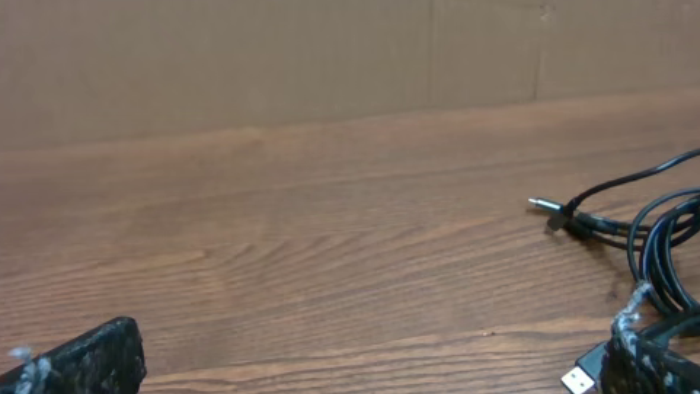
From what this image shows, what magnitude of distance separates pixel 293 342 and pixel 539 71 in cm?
48.8

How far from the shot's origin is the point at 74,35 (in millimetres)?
545

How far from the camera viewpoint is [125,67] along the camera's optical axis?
566 millimetres

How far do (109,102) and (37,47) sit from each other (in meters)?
0.09

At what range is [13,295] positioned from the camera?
37.4 cm

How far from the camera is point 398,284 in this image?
1.141 feet

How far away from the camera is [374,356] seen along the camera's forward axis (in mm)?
296

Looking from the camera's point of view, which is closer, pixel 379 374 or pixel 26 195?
pixel 379 374

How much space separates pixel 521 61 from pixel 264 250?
421mm

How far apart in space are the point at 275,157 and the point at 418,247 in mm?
225

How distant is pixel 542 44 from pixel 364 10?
235mm

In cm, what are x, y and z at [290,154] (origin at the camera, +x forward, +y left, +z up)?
(53.7, 6.6, 4.8)

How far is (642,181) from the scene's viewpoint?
1.427 feet

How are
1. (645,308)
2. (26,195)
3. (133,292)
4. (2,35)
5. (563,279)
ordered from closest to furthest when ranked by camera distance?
(645,308)
(563,279)
(133,292)
(26,195)
(2,35)

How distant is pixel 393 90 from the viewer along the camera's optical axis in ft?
1.99

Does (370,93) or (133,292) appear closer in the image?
(133,292)

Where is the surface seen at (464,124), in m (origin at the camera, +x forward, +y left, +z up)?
(0.575, -0.142, 0.090)

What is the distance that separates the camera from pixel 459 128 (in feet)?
1.85

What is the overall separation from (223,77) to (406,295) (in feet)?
1.25

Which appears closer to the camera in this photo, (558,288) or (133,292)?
(558,288)

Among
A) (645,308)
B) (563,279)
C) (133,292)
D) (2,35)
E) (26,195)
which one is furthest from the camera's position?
(2,35)

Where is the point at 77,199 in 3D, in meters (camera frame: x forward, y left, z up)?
(0.491, 0.273, -0.003)

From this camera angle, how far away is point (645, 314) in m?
0.30
